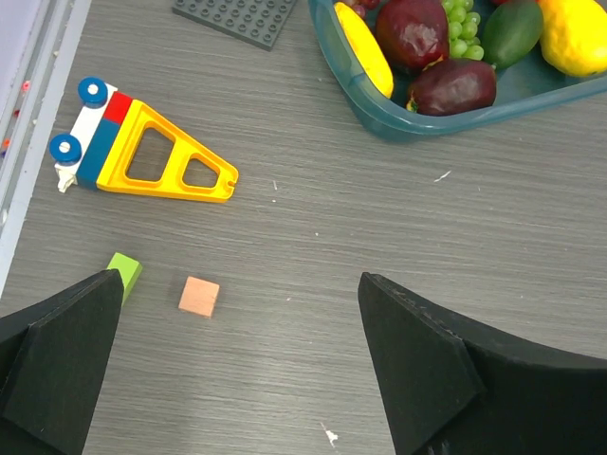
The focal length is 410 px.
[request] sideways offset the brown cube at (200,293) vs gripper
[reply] 37 mm to the left
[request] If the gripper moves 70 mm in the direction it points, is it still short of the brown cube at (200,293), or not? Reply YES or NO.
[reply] YES
